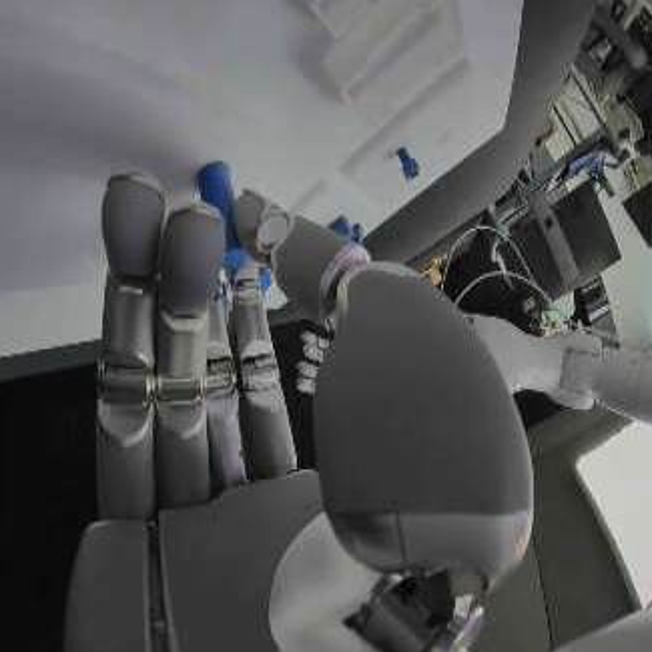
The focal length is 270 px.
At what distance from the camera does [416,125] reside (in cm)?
17.7

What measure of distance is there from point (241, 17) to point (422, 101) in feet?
0.438

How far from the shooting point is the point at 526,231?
3.278 feet

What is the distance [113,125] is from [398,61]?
5.57 inches

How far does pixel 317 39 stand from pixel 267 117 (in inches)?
1.61

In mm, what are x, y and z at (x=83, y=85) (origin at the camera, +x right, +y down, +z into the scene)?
(-78, -65, 51)

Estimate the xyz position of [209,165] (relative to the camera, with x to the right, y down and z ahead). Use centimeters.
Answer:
(-5.4, -6.1, 11.2)

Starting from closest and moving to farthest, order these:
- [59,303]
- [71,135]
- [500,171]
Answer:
1. [71,135]
2. [59,303]
3. [500,171]

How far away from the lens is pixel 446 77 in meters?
0.143

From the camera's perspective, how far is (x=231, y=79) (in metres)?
0.089

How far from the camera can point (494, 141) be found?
27.8 cm

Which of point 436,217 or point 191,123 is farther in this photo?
point 436,217

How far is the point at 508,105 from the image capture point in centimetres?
21.4

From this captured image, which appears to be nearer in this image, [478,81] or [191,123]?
[191,123]

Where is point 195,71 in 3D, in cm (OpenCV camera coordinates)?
(-4.8, -7.9, 7.8)

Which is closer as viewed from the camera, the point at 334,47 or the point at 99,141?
the point at 99,141

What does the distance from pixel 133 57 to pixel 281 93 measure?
0.230 feet

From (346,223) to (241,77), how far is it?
0.164 metres

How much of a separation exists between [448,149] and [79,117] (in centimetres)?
29.0

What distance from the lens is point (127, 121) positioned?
7.3cm

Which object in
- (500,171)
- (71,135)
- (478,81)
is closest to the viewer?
(71,135)

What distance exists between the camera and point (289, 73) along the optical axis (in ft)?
0.337

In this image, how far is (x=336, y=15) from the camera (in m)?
0.085
